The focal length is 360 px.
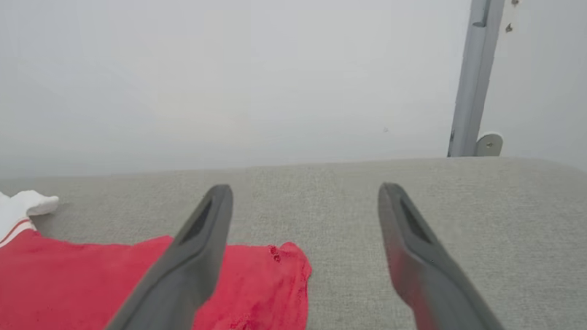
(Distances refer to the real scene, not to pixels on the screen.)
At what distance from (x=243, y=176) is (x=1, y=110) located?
0.442m

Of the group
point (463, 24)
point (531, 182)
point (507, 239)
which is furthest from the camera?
point (463, 24)

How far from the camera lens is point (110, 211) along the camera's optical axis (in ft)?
1.274

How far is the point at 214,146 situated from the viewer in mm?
586

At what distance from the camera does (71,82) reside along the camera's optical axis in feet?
1.730

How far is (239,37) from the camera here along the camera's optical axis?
482 millimetres

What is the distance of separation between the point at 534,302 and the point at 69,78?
612mm

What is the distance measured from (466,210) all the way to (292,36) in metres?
0.307

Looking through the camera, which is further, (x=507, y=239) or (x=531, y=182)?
(x=531, y=182)

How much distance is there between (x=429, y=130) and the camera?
0.559 meters

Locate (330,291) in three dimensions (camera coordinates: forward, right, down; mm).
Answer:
(280, 28, 95)

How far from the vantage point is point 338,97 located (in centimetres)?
53.0

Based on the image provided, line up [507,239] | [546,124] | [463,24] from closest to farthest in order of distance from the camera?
[507,239]
[463,24]
[546,124]

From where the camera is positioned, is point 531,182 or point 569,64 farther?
point 569,64

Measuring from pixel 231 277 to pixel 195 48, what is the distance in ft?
1.129

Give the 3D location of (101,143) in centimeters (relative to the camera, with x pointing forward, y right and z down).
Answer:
(59.0, -31.5, -3.5)

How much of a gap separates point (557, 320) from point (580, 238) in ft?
0.317

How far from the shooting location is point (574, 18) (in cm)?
49.9

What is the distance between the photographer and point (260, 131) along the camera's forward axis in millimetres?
569

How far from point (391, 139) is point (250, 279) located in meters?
0.375

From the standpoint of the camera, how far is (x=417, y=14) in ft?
1.494

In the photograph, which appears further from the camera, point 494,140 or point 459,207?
point 494,140

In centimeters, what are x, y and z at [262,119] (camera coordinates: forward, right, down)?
(55.6, -4.7, -7.0)
